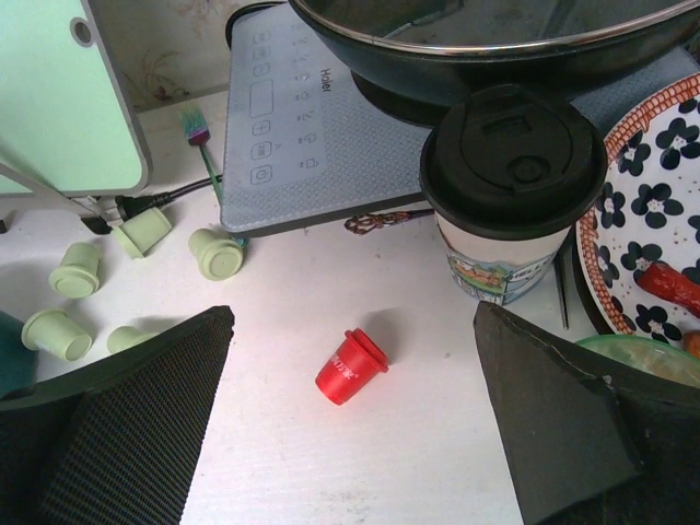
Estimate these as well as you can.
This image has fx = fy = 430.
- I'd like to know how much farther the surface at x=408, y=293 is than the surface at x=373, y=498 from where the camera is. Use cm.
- about 5.9 centimeters
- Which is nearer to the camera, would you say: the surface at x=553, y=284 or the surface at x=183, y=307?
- the surface at x=553, y=284
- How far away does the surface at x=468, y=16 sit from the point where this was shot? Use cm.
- about 29.2 centimeters
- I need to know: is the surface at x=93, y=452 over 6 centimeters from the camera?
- yep
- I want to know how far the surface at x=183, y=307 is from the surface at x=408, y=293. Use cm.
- about 18.1 centimeters
